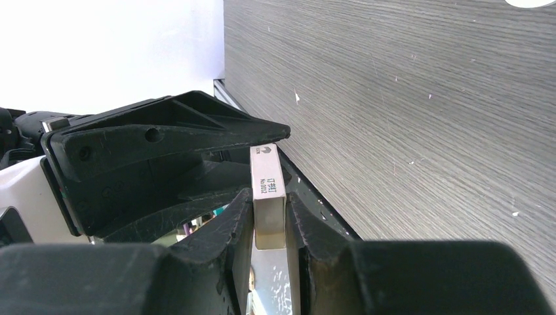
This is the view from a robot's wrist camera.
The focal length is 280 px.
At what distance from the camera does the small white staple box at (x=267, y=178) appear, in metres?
Approximately 0.136 metres.
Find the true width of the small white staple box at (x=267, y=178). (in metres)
I'd estimate 0.014 metres.
